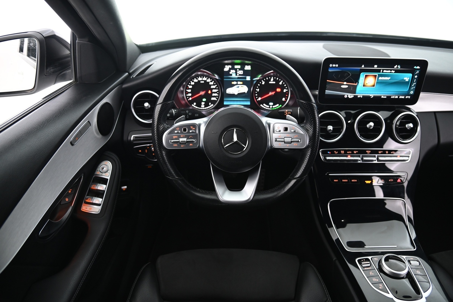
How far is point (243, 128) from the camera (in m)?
0.657
